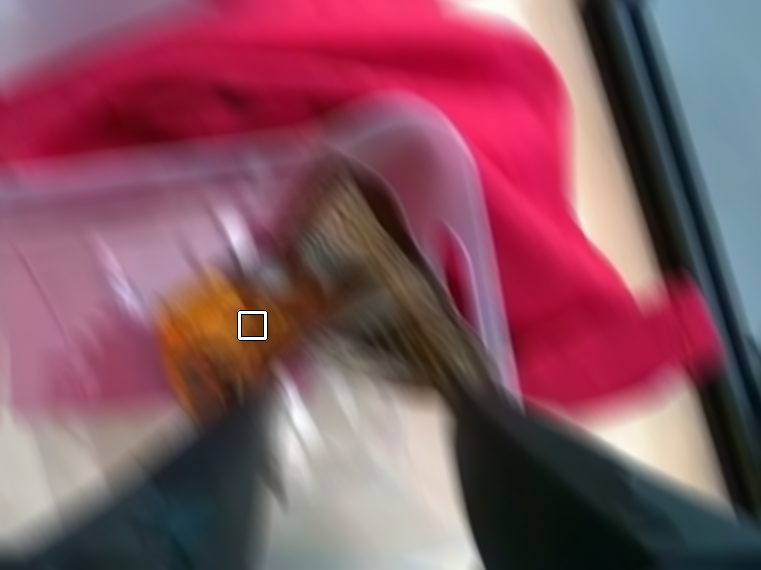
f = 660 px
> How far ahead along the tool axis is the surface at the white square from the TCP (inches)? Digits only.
3
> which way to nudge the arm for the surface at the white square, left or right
left
